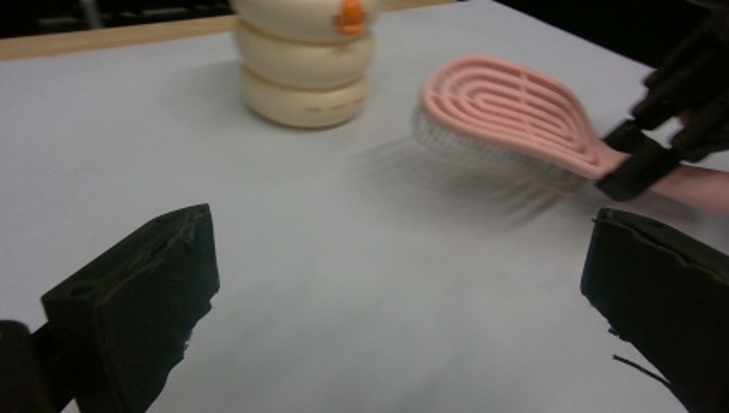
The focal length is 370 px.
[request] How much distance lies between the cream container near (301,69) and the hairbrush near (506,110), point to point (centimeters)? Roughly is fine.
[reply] approximately 13 cm
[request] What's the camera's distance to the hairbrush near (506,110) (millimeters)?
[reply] approximately 217 mm
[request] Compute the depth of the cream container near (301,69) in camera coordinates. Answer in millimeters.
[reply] approximately 245 mm
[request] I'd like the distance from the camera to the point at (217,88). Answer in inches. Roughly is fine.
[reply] approximately 12 in
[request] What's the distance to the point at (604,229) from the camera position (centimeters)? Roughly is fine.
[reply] approximately 8 cm
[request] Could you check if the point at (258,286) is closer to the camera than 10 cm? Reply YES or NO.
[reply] NO
